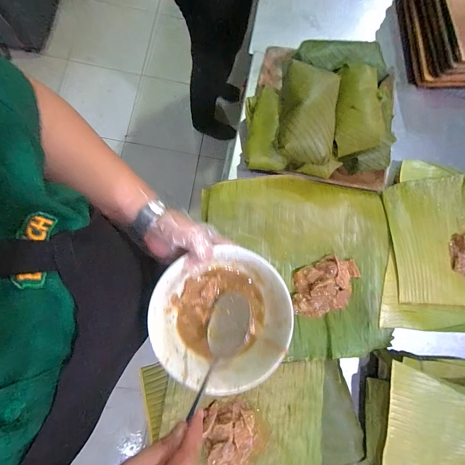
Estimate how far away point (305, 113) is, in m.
0.366
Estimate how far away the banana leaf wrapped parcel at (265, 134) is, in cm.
44.3
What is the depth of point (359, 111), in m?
0.383
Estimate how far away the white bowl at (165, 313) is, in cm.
32.6
